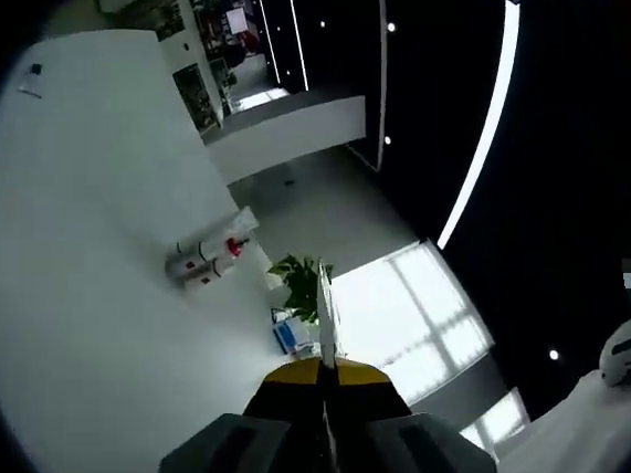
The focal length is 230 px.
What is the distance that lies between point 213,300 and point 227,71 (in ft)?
12.808

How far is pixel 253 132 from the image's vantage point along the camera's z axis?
2468mm

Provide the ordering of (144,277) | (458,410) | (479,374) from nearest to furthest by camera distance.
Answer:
1. (144,277)
2. (458,410)
3. (479,374)

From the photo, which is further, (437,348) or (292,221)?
(292,221)

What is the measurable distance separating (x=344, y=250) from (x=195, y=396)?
2655 millimetres

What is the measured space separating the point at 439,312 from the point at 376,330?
30.85 inches

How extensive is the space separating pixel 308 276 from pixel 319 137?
7.237 ft

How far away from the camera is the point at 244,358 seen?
1.645 ft

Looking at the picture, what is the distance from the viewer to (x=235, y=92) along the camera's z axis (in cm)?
514.8

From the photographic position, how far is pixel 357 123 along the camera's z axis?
110.99 inches

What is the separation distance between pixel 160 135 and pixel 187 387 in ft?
1.923

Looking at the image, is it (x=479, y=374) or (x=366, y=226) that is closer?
(x=479, y=374)

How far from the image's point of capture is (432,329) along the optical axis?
222.3 centimetres

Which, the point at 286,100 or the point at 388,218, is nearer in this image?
the point at 286,100

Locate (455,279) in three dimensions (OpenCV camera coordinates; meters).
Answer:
(1.720, 0.502, 2.464)

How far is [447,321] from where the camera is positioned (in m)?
2.244

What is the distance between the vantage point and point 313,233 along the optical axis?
9.840ft

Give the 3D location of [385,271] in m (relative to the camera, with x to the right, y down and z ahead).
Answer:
(0.838, 0.415, 2.709)

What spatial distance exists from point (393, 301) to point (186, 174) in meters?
2.453

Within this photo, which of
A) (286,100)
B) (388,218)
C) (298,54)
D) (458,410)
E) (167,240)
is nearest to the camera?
(167,240)

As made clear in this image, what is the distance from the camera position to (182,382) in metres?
0.241

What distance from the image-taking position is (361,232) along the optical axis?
2.957 m

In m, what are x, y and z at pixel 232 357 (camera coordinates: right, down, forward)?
(-0.186, 0.263, 0.443)
